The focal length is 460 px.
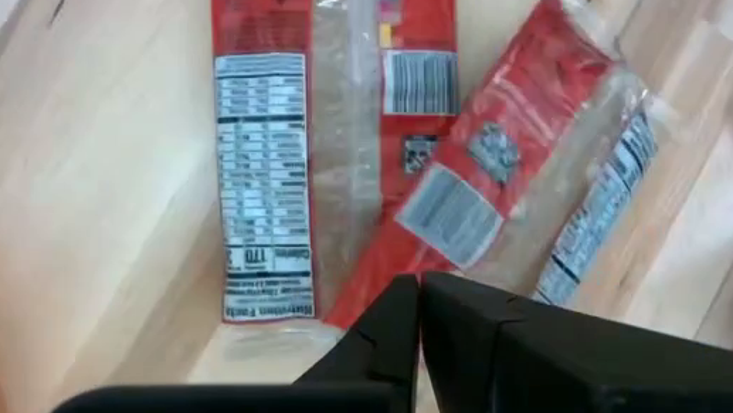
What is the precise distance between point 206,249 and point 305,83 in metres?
0.093

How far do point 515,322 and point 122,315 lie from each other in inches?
8.07

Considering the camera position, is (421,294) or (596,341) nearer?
(596,341)

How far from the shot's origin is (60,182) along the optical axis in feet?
0.707

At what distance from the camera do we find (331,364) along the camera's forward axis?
64 mm

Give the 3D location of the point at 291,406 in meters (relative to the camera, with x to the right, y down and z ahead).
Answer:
(-0.006, 0.016, 0.036)

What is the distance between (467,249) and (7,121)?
0.221m

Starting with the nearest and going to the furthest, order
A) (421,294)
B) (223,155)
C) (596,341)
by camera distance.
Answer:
(596,341)
(421,294)
(223,155)

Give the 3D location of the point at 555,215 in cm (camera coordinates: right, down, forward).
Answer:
(9.6, 0.4, 23.1)

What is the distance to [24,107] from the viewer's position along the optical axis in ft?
0.707

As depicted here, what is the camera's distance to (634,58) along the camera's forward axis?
23.5 centimetres

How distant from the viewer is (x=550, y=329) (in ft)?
0.210

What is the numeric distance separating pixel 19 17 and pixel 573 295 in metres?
0.302

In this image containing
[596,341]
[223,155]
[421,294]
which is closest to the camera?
[596,341]

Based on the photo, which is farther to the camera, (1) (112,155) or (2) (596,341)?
(1) (112,155)

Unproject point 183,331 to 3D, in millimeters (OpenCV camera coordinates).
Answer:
(-87, 60, 219)

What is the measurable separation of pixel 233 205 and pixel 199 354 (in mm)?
75

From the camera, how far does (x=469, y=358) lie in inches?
2.42

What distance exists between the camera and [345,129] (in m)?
0.217

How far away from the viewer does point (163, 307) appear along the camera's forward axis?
0.218 m

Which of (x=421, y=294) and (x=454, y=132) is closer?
(x=421, y=294)

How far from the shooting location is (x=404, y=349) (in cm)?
6.7

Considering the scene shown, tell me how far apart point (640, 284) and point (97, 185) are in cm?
27.9
